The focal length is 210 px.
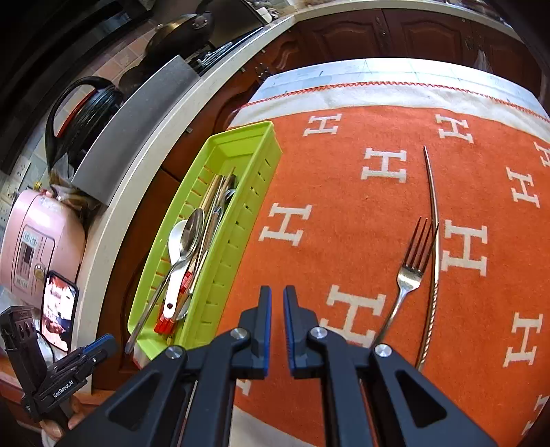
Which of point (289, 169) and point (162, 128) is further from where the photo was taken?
point (162, 128)

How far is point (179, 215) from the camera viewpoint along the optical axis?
26.1cm

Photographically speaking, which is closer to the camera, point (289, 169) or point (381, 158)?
point (381, 158)

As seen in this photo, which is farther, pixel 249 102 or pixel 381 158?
pixel 249 102

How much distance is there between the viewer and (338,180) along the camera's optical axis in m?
0.202

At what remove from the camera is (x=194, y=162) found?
10.59 inches

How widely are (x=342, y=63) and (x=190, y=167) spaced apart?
1.223 feet

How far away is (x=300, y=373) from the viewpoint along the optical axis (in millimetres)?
67

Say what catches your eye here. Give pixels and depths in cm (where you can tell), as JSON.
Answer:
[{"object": "pink cooker", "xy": [38, 241]}, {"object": "orange blanket", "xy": [344, 179], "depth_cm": 20.0}, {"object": "fork", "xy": [411, 272], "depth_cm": 13.7}, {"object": "large steel spoon", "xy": [187, 234], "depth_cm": 23.9}, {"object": "green slotted tray", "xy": [241, 206], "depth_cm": 20.5}, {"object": "black kettle", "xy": [83, 117]}]

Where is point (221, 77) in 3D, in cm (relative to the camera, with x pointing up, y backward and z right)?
(34.7, -35.0, -11.9)

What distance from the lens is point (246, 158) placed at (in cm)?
28.4

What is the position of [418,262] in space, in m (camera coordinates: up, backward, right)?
(-0.020, -0.137, 0.112)

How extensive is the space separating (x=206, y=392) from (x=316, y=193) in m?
0.195

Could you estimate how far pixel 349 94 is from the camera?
0.251 m

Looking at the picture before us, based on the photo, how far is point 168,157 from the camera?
1.084 ft

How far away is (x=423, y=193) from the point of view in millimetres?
154

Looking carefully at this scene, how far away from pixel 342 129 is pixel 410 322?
0.223 metres

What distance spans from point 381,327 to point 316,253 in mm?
85
